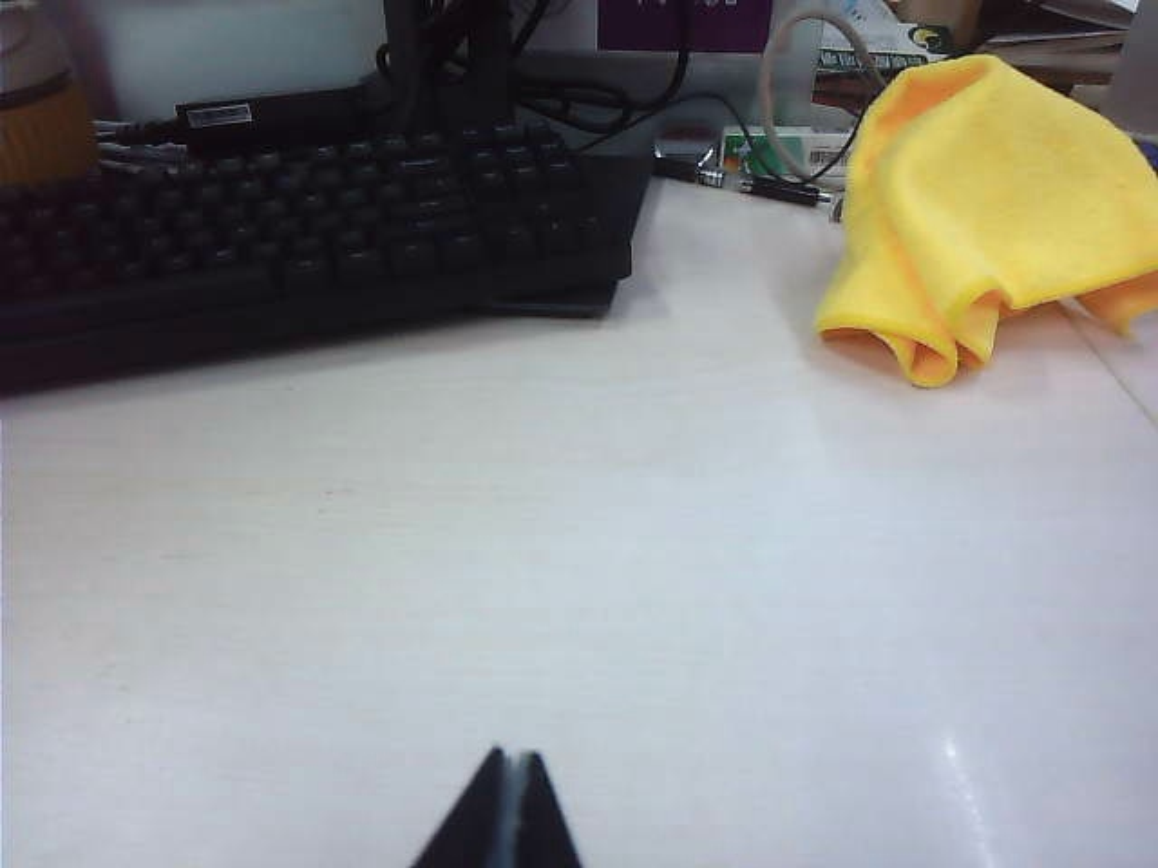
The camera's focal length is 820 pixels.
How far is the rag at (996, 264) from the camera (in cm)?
37.1
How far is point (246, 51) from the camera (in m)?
0.568
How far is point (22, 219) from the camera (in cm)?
39.8
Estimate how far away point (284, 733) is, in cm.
23.3
